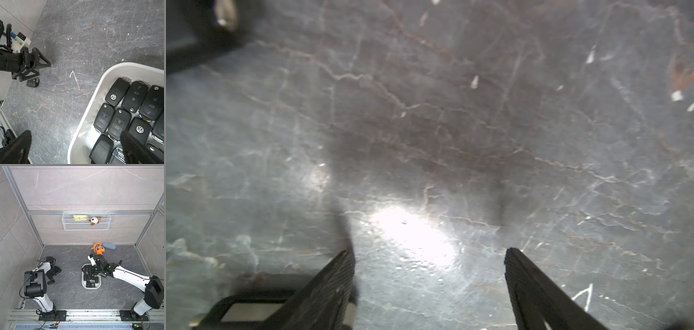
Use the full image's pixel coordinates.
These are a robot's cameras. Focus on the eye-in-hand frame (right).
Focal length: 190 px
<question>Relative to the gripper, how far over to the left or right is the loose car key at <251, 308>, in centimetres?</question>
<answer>left 8.7</answer>
